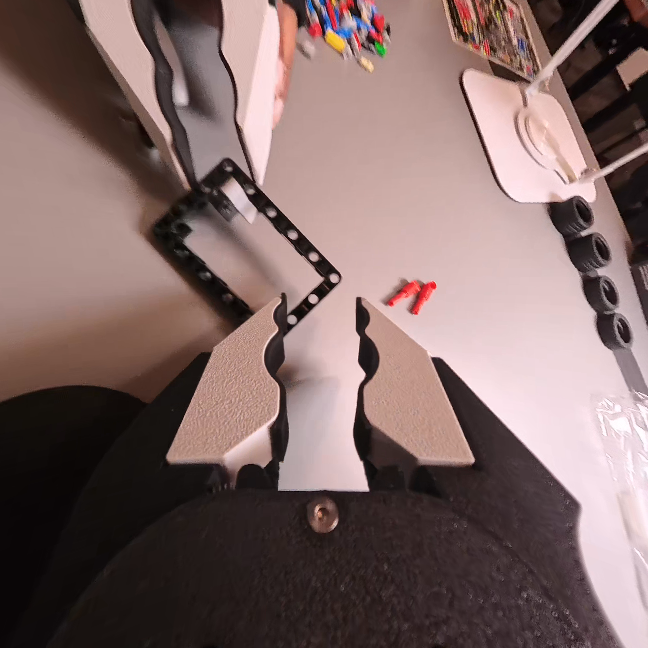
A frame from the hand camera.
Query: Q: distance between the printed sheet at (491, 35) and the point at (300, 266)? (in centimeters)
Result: 46.6
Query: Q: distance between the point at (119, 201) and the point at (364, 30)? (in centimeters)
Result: 27.6
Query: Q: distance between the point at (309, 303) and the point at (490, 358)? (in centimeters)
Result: 17.7
